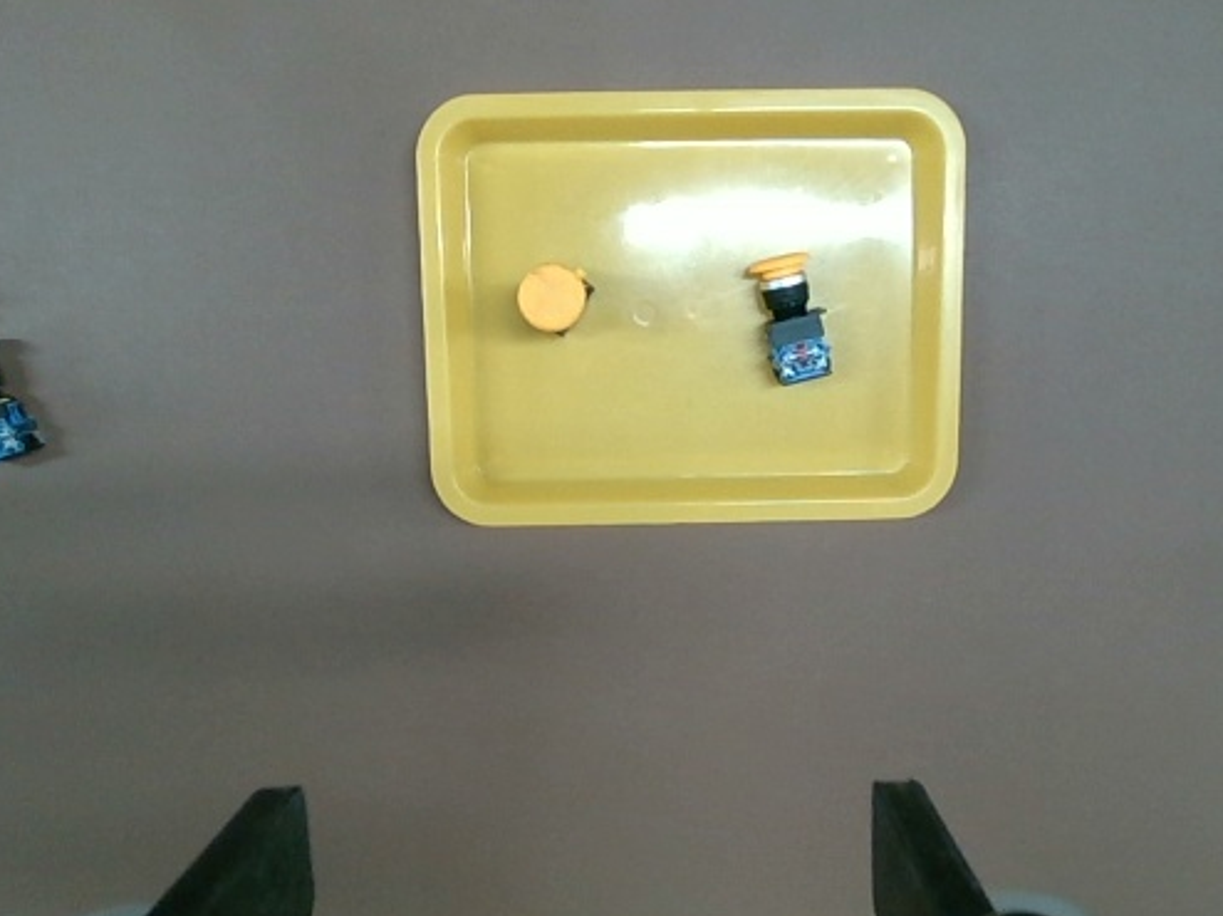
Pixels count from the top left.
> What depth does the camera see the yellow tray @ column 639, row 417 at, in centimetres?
62.8 centimetres
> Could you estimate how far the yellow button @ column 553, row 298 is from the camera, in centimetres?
54.5 centimetres
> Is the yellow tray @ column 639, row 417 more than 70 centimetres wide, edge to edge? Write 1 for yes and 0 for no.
0
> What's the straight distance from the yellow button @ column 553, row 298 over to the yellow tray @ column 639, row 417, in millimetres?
116 millimetres
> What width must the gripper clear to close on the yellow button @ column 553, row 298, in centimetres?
3.9 centimetres
